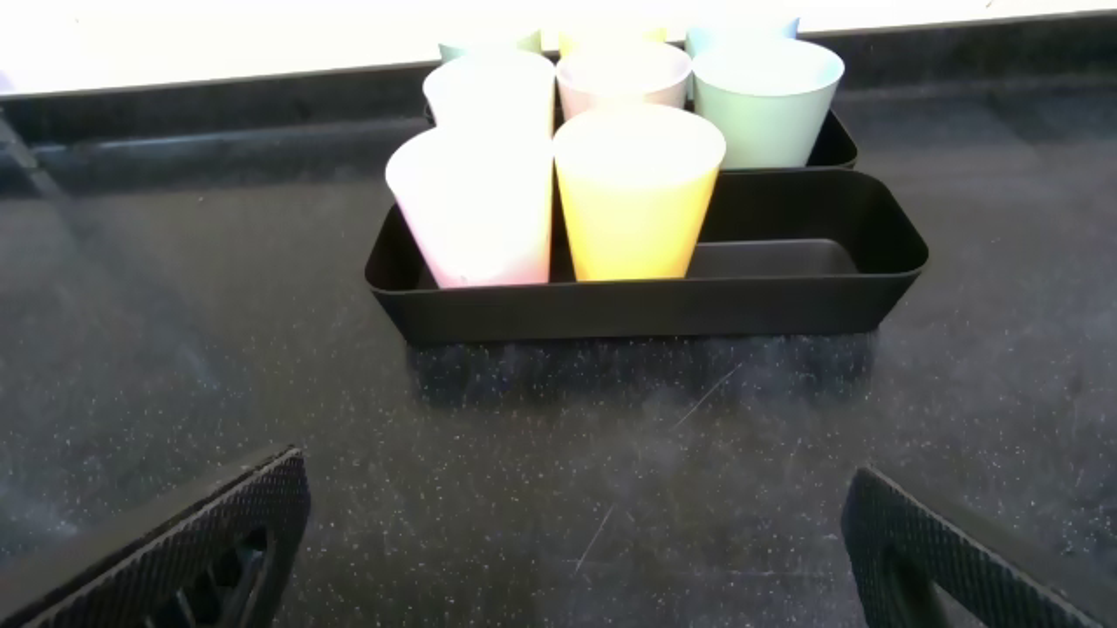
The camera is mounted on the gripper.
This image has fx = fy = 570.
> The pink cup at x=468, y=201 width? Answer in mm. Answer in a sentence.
The width of the pink cup at x=468, y=201 is 67 mm.
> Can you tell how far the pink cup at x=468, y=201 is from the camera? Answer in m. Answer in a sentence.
Looking through the camera, the pink cup at x=468, y=201 is about 0.24 m away.
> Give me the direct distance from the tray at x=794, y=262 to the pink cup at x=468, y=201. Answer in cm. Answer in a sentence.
In the real scene, the tray at x=794, y=262 and the pink cup at x=468, y=201 are separated by 19 cm, point to point.
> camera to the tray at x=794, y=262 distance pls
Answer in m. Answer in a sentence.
The z-distance from the camera to the tray at x=794, y=262 is 0.32 m.
